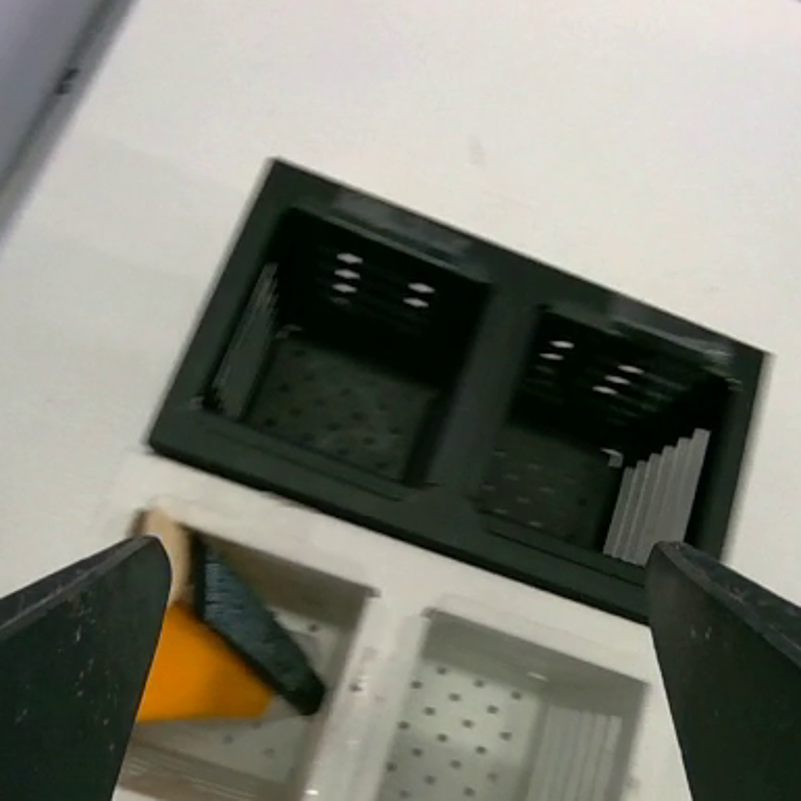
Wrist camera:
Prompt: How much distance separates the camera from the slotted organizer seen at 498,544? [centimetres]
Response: I'd estimate 25.2 centimetres.

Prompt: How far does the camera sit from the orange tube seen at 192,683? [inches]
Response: 10.0 inches, roughly.

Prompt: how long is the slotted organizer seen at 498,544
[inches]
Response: It's about 7.1 inches long.

